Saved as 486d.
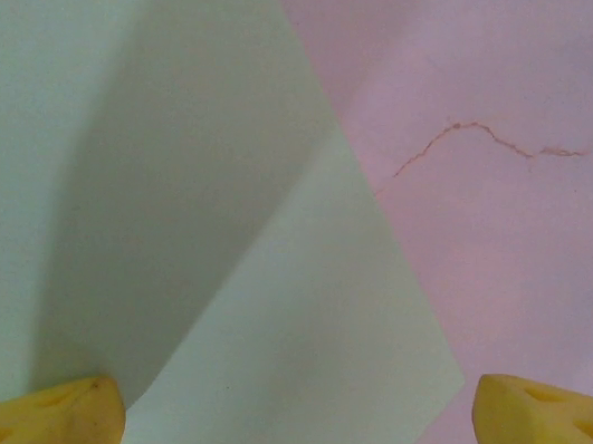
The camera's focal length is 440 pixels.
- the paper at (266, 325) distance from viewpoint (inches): 4.3
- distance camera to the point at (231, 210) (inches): 3.9
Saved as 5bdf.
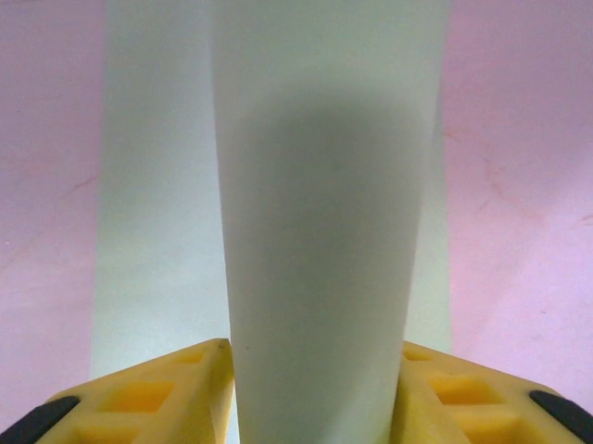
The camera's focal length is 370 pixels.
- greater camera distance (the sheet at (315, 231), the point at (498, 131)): point at (498, 131)
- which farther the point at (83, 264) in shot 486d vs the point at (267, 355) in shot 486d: point at (267, 355) in shot 486d
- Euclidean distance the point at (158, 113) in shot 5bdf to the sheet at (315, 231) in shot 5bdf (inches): 2.7
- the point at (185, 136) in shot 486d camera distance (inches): 3.6
